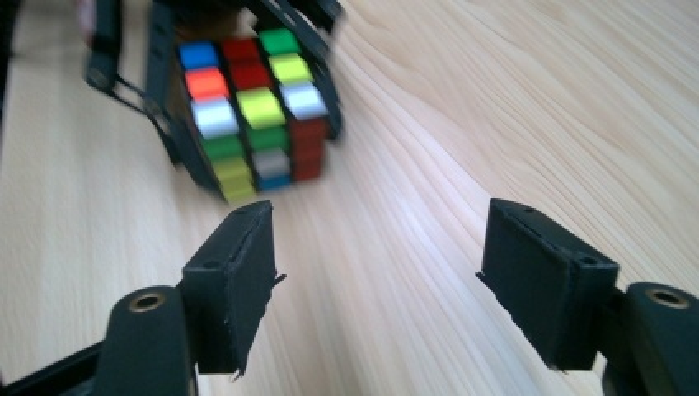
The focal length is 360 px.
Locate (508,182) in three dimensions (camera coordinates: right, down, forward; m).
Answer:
(0.095, -0.009, 0.213)

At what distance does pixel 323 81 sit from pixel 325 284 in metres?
0.104

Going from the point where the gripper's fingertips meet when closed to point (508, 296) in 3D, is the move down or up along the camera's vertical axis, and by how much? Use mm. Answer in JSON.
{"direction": "down", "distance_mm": 17}

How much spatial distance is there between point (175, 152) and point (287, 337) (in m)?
0.104

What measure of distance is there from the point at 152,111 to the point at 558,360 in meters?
0.174

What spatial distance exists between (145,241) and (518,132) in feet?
0.750

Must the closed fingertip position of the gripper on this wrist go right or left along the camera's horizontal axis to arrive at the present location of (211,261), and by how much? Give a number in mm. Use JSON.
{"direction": "left", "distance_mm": 34}

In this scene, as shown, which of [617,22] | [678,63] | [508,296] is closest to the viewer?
[508,296]

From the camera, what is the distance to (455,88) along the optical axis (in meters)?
0.254

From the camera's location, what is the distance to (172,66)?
16.4cm

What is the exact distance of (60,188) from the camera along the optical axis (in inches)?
7.30

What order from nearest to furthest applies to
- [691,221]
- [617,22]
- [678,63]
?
[691,221] → [678,63] → [617,22]

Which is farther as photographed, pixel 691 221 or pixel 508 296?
pixel 691 221

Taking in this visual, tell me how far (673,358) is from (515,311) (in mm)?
35

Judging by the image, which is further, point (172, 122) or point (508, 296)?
point (172, 122)

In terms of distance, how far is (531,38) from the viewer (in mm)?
294

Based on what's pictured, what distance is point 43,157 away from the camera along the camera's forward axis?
195mm

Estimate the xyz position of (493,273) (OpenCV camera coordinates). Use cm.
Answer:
(3.8, 2.0, 9.3)

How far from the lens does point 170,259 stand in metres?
0.170

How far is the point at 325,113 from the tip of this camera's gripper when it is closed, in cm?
6.9

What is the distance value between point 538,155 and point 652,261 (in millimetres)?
82

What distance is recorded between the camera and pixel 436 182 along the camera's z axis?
0.683 ft

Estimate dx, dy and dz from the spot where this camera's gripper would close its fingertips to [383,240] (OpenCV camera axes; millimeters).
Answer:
(9, 15, 73)

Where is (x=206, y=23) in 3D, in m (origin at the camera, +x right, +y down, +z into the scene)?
(-0.079, -0.096, 0.197)

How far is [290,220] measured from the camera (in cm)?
18.7

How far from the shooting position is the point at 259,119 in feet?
0.499
